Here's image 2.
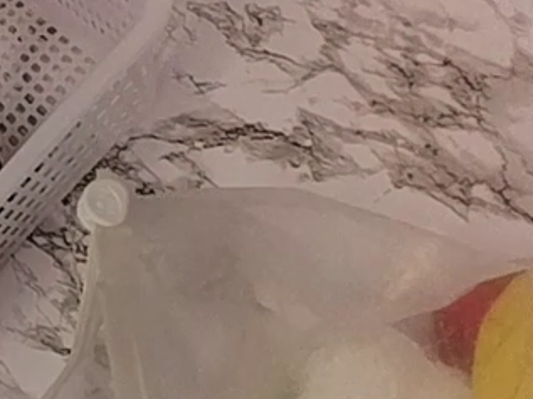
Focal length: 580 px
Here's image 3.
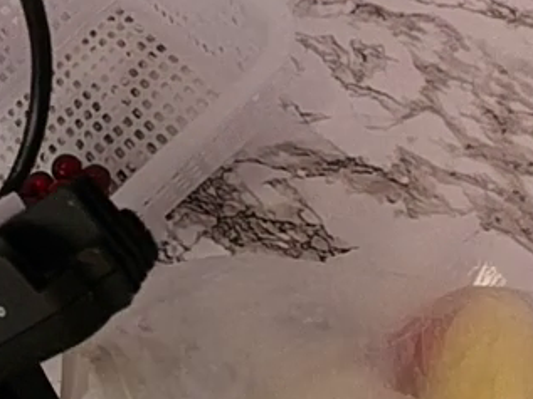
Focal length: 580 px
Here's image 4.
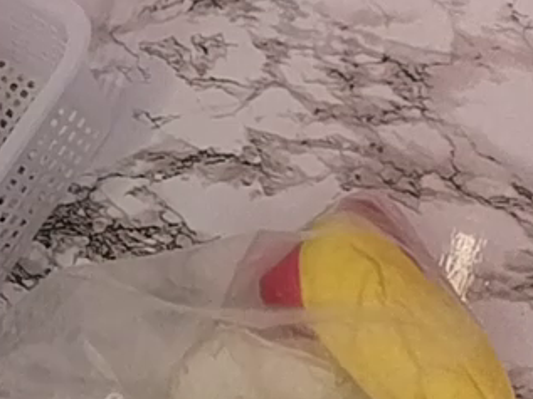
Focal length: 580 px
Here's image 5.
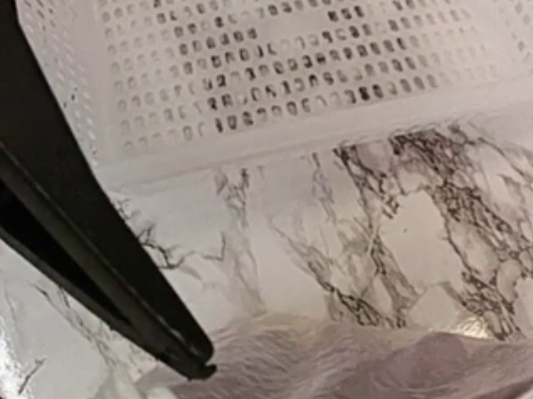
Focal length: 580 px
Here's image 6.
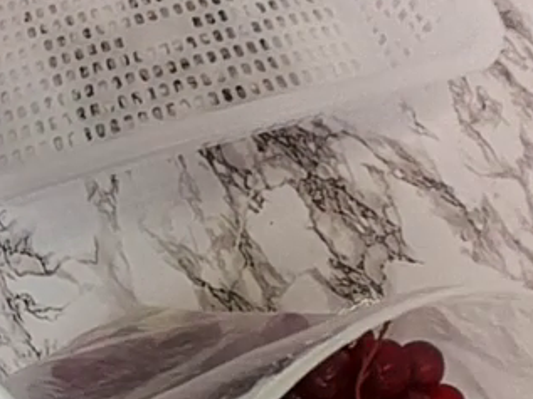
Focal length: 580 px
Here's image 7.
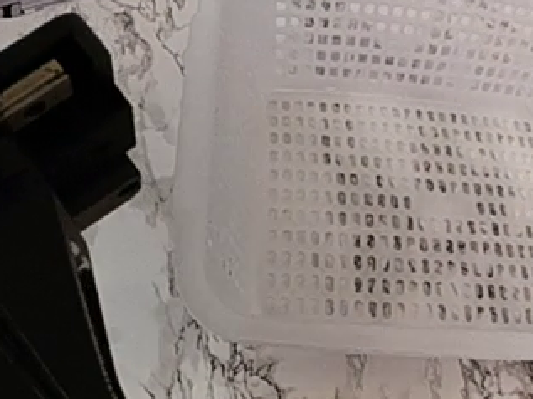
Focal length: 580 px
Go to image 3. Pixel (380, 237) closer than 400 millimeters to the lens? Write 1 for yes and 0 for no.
1
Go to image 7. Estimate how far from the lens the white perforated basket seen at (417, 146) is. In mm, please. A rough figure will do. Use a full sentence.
From the look of it, the white perforated basket seen at (417, 146) is 433 millimeters from the camera.
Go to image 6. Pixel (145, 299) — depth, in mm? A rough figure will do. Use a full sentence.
From where the picture was taken, pixel (145, 299) is about 334 millimeters away.
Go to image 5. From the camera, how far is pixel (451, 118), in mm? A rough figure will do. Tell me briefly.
Pixel (451, 118) is at a depth of 250 millimeters.
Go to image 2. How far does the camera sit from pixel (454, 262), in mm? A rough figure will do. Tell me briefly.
The range from the camera to pixel (454, 262) is 302 millimeters.
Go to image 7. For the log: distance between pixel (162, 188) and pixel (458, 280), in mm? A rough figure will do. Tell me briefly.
distance from pixel (162, 188) to pixel (458, 280) is roughly 216 millimeters
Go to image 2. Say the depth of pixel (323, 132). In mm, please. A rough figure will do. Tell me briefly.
The camera sees pixel (323, 132) at a depth of 343 millimeters.
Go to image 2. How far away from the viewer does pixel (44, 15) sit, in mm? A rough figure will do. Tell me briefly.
Pixel (44, 15) lies at roughly 403 millimeters from the camera.
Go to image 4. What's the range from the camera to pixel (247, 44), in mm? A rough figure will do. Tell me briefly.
The distance from the camera to pixel (247, 44) is 384 millimeters.
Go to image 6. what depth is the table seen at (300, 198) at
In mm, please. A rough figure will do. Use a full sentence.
In camera coordinates, the table seen at (300, 198) has a depth of 368 millimeters.
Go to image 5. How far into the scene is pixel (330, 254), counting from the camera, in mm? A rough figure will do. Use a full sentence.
From the look of it, pixel (330, 254) is 335 millimeters from the camera.
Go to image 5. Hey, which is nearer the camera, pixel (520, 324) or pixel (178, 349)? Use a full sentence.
Comparing how far pixel (520, 324) and pixel (178, 349) are from the camera, the nearer is pixel (178, 349).
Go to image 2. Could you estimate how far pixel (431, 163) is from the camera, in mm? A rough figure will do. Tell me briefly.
The picture puts pixel (431, 163) at a depth of 329 millimeters.
